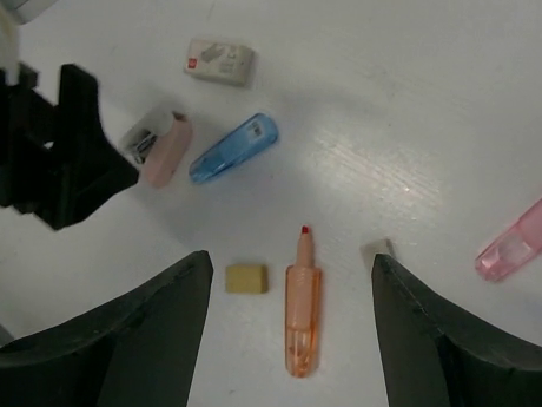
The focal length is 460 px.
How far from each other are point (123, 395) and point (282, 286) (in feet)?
0.94

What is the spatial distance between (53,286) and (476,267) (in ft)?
1.30

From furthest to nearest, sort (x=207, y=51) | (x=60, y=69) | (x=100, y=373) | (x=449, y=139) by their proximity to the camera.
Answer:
(x=207, y=51), (x=449, y=139), (x=60, y=69), (x=100, y=373)

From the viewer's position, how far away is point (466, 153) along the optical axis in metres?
0.31

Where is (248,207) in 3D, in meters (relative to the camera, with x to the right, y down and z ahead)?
(-0.018, 0.003, 0.385)

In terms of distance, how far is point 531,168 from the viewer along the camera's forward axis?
11.58 inches

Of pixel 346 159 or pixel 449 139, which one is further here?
pixel 346 159

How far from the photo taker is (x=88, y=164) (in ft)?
1.01

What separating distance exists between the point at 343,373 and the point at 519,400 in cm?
31.5

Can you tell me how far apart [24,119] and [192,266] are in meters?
0.19

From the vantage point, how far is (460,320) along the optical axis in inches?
3.50

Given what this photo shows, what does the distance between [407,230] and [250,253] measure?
5.05 inches

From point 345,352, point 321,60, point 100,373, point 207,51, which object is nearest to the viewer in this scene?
point 100,373

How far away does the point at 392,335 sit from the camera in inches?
4.46

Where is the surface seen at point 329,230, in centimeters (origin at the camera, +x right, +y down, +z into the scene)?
(4.5, 2.1, 35.3)

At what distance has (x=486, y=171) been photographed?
1.006 ft

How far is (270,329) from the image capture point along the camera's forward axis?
0.37 m

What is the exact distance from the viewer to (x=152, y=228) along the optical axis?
1.396ft

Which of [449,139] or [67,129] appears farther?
[449,139]

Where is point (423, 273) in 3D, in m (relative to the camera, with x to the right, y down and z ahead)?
(0.108, 0.049, 0.321)

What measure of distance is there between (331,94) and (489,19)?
124 millimetres

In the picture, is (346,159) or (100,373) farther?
(346,159)

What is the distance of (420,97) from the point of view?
32.9 centimetres
